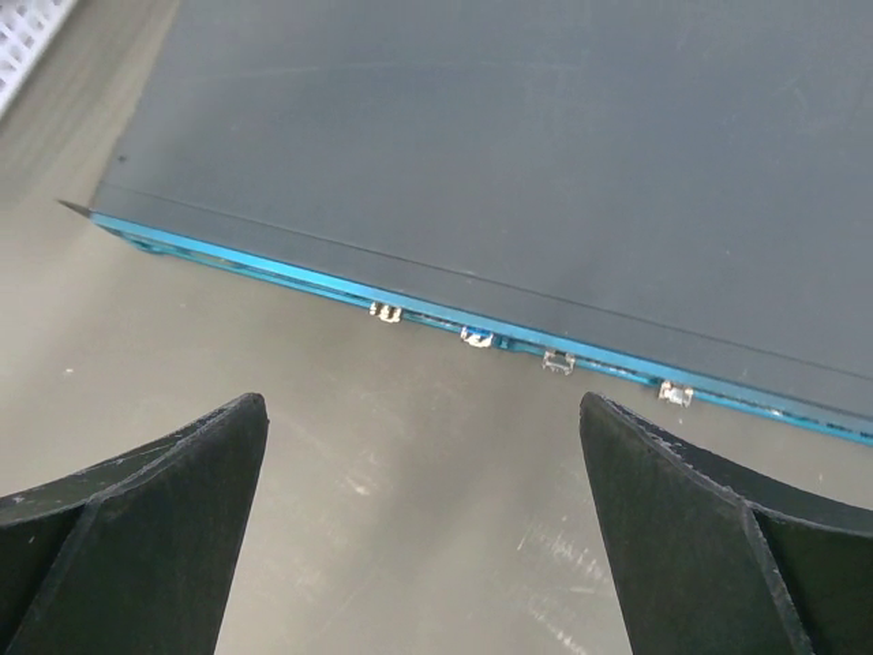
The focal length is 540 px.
(1) In this wrist-cam shot, is the white basket at (32, 23) on the left or the right side of the fingers?
Solution: Left
(2) Please estimate how far the white basket at (32, 23) lies ahead of the gripper tips along its pointing axis. (Unit: centimeters)
Solution: 25.7cm
